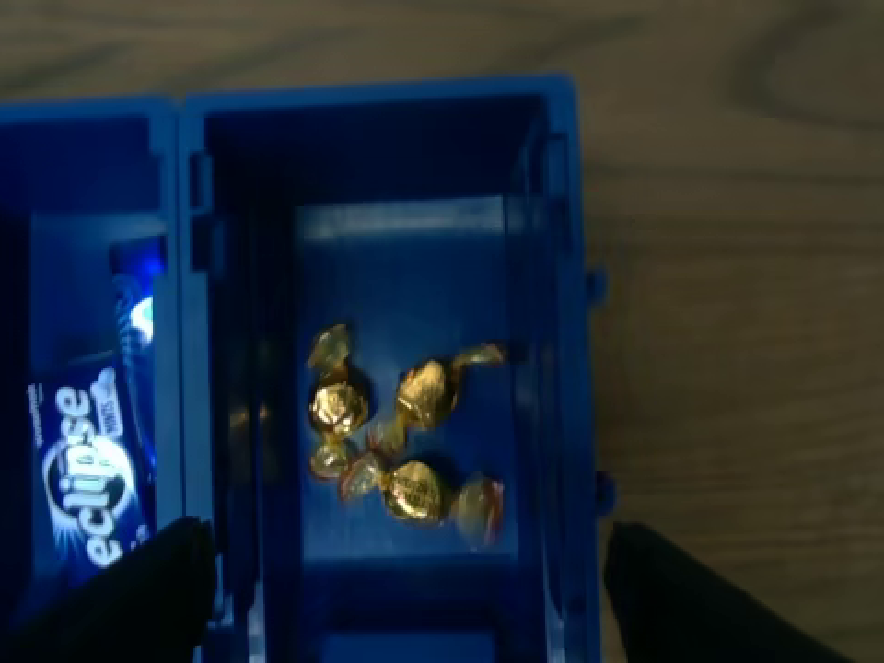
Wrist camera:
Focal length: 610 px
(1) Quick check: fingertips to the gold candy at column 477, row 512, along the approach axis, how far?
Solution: Moving straight along its axis, the tool tip reaches the level of the gold candy at column 477, row 512 after 9.1 centimetres.
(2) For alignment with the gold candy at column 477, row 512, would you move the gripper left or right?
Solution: The side of the gripper that the gold candy at column 477, row 512 is on is the right.
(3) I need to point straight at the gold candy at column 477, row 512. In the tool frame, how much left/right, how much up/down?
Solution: To center the gold candy at column 477, row 512 on the tool axis, the gripper moves 2.0 centimetres right and 8.8 centimetres down.
